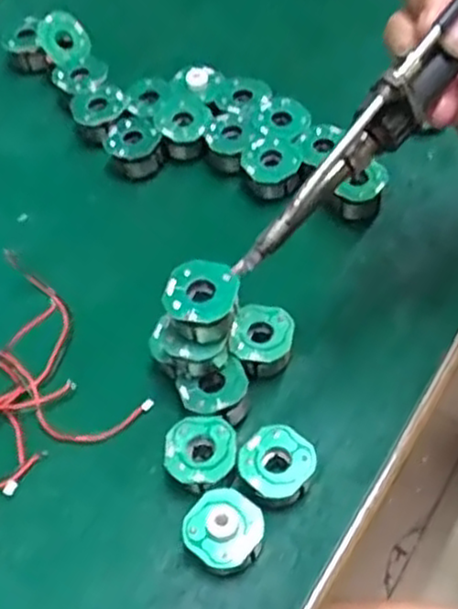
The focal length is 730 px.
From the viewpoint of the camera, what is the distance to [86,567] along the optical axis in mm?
307

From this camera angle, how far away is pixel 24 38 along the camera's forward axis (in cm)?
50.3

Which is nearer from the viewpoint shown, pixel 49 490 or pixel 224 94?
pixel 49 490

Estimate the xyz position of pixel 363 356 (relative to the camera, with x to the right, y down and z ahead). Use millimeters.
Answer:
(67, 26, 361)

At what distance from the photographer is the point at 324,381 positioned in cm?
35.1

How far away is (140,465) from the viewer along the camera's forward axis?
13.06 inches

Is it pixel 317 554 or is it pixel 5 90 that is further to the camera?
pixel 5 90

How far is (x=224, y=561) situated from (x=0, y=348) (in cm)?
16.7

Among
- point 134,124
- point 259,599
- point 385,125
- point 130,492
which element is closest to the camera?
point 385,125

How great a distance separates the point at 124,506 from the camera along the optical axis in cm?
32.1

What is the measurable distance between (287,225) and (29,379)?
0.564 feet

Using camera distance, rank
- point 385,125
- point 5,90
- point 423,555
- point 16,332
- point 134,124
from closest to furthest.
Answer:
point 385,125 → point 16,332 → point 134,124 → point 5,90 → point 423,555

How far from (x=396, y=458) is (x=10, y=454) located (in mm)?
178

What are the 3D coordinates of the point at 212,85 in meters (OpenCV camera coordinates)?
(-0.010, -0.130, 0.452)

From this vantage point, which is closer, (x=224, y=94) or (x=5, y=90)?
(x=224, y=94)

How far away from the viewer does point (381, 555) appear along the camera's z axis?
1048 millimetres

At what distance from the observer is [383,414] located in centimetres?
33.5

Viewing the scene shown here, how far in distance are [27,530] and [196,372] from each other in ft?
0.332

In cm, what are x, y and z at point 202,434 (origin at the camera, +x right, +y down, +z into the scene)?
(-1.1, 5.7, 31.8)

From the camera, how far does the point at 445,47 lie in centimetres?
25.9

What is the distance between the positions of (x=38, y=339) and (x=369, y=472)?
7.02 inches

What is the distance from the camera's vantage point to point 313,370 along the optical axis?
35.6 centimetres

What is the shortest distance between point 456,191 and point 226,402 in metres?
0.191
